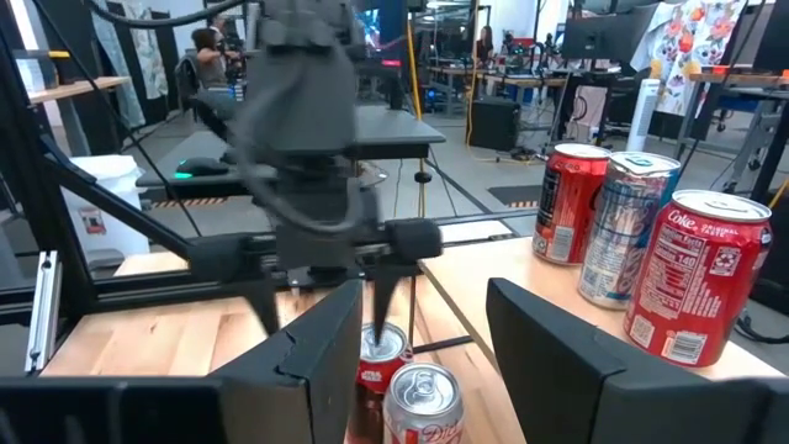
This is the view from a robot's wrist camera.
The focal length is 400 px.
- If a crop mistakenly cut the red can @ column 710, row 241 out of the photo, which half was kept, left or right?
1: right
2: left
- 2: left
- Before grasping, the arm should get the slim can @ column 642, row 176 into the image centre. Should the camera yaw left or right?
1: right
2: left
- 1: right
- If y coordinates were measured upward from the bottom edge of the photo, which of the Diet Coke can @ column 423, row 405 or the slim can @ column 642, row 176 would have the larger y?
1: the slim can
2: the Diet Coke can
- 1: the slim can
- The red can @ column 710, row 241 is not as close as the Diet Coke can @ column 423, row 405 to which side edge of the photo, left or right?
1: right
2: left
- 2: left
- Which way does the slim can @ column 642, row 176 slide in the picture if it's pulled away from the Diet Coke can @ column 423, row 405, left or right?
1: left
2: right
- 2: right
